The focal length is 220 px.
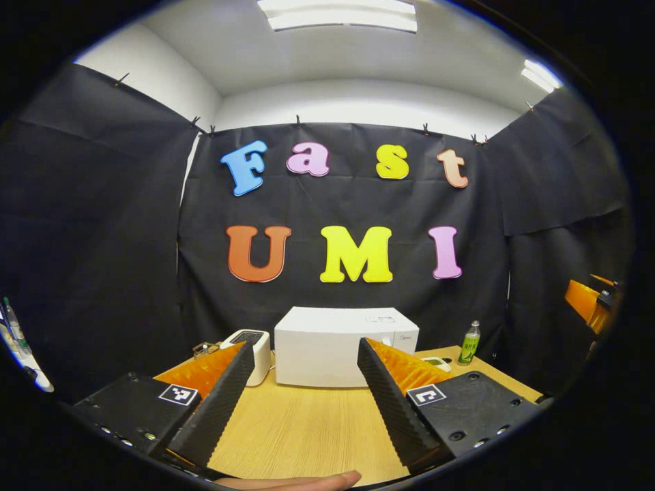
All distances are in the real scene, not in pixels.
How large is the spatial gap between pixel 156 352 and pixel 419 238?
1489 mm

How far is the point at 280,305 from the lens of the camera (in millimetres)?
978

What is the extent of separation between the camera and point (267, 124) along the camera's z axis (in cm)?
113.5

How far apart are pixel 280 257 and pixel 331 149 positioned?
729 millimetres

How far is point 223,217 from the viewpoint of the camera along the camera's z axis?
40.38 inches

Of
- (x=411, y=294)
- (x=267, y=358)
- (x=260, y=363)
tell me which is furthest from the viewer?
(x=411, y=294)

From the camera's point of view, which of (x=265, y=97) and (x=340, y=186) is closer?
(x=340, y=186)

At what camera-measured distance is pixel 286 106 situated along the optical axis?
1.614m

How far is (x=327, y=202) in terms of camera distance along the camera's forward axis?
1079 mm

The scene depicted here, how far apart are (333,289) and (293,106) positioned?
5.985 feet

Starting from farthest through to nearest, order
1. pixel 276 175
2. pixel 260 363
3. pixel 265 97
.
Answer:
pixel 265 97 → pixel 276 175 → pixel 260 363

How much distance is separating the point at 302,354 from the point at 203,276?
71.0cm

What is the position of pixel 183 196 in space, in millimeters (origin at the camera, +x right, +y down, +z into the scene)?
(-805, -325, 1006)

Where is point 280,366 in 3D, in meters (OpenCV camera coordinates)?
(-0.133, 0.411, 0.548)

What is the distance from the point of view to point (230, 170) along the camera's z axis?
42.02 inches

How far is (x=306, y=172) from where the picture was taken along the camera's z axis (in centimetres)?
109.3

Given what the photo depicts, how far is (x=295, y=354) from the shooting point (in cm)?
54.7

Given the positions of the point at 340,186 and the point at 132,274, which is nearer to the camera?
the point at 132,274

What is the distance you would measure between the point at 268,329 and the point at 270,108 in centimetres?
207.7

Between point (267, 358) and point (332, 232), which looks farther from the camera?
point (332, 232)

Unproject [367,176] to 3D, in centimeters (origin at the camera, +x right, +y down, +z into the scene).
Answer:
(21.7, -41.9, 109.9)

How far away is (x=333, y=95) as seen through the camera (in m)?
1.586

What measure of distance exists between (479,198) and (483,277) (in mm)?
517
